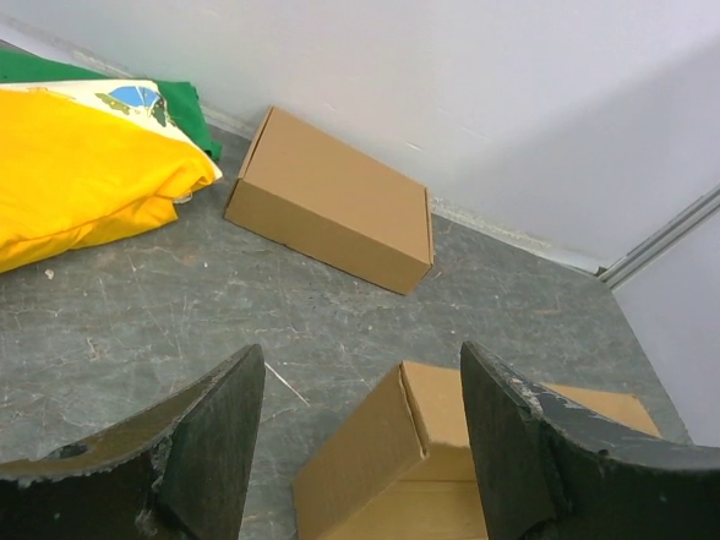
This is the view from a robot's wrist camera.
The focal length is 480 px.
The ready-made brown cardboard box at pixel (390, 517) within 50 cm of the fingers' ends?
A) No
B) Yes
B)
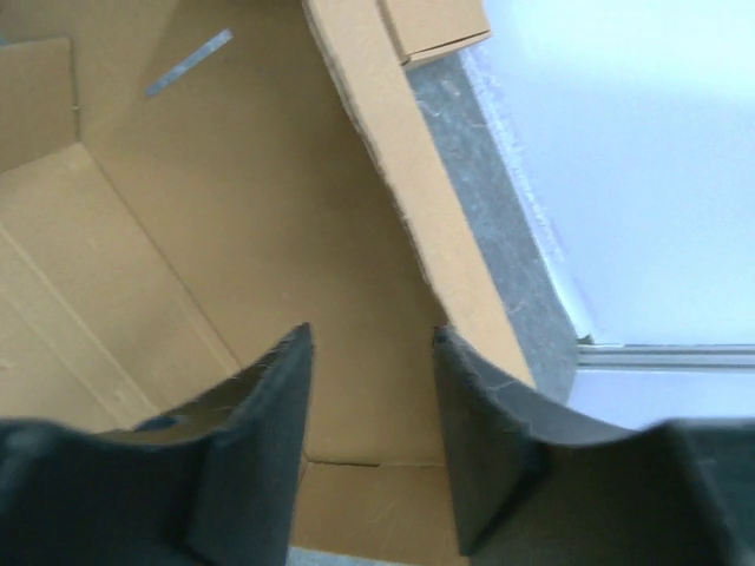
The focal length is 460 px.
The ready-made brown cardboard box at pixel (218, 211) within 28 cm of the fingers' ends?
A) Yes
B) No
A)
